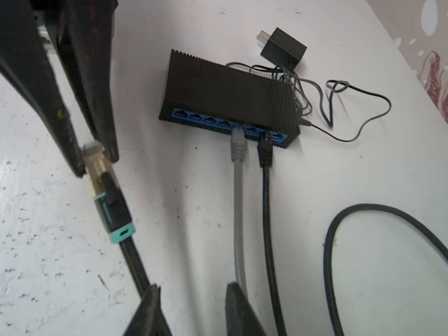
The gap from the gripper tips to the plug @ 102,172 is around 6.2 centimetres.
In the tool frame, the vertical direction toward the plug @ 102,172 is up.
